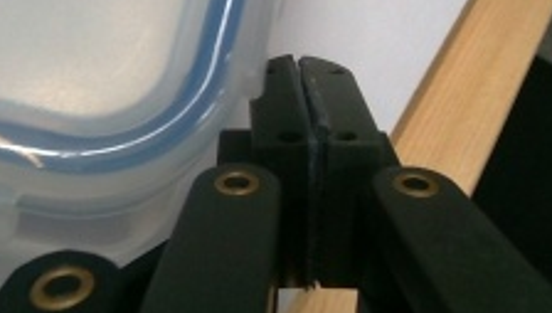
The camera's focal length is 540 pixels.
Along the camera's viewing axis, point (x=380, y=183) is 8cm out.
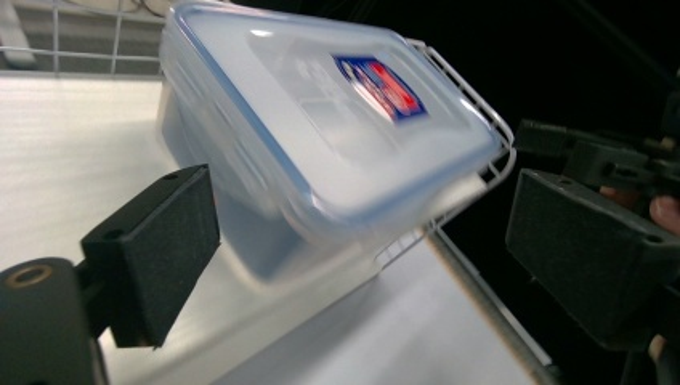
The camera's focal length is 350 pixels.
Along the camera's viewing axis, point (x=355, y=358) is 39cm out.
